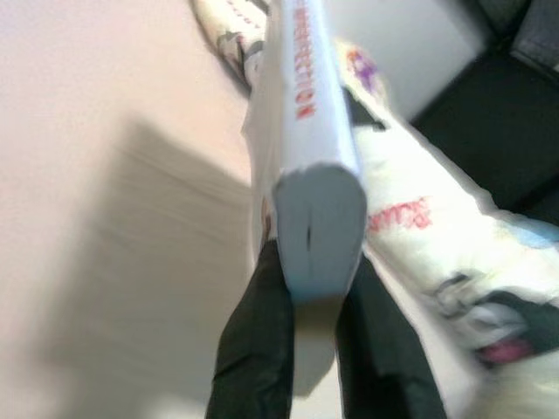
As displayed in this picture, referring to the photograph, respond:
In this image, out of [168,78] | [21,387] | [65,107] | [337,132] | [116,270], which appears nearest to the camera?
[337,132]

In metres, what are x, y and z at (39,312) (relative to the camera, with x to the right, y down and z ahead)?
(-0.109, 0.048, 0.160)

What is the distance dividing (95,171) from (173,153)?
73 mm

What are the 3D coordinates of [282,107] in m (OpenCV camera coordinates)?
(0.000, -0.022, 0.080)

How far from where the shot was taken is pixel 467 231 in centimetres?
40.4

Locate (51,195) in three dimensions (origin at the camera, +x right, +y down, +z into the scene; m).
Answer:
(-0.132, -0.007, 0.203)

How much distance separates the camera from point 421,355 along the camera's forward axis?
6.7 centimetres

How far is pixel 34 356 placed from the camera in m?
0.15

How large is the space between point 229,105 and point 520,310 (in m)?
0.39

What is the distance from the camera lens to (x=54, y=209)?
0.652 ft

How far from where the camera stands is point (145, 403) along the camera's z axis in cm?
16.2

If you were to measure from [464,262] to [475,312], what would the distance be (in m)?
0.06

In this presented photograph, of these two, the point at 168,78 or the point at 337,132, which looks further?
the point at 168,78

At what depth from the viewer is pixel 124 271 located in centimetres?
19.9

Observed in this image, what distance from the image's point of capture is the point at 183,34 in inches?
18.94

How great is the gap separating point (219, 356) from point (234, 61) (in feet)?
1.61

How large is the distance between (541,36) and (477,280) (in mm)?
1066

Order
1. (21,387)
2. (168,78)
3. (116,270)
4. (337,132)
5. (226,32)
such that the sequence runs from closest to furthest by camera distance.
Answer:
(337,132) < (21,387) < (116,270) < (168,78) < (226,32)

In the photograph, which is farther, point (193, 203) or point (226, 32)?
point (226, 32)

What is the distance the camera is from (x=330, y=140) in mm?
65

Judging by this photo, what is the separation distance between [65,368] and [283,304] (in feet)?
0.44

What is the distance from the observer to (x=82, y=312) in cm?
17.2
